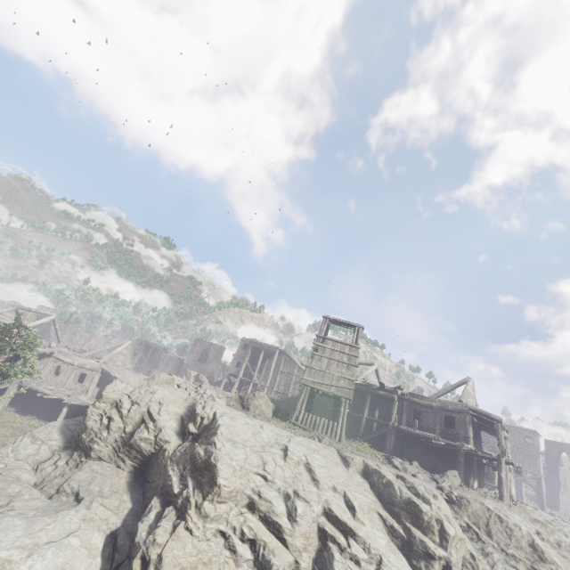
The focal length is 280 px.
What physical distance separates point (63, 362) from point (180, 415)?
20876 mm

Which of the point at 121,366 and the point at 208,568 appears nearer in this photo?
the point at 208,568

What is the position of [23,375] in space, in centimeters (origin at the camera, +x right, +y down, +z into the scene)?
(-1624, 562, 1770)

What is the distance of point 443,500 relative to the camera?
12219 mm

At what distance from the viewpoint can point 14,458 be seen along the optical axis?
13445mm

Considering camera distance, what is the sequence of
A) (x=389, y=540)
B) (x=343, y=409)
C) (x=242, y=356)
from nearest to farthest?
(x=389, y=540)
(x=343, y=409)
(x=242, y=356)

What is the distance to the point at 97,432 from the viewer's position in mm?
13766

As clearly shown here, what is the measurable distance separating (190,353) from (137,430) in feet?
139

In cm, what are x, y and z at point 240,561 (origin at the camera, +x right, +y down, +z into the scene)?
(-149, 913, 941)

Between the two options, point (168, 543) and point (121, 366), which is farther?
point (121, 366)

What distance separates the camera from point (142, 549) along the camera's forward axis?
8.98 m

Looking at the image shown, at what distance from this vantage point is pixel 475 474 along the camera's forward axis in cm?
2227

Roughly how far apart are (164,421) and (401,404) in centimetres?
2029

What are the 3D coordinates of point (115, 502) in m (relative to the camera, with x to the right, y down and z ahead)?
(-6.86, 8.81, 11.53)

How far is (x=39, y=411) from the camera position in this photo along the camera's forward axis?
84.0 feet

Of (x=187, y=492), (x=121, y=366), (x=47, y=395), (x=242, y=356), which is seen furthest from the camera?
(x=242, y=356)

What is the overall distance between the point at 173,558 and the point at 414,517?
30.1ft

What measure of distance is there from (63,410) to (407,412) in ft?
96.1

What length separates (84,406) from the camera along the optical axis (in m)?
25.1

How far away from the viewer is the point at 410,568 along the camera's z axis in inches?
421

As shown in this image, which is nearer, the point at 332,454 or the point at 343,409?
the point at 332,454

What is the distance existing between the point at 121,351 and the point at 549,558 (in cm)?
3513

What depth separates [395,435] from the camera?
883 inches
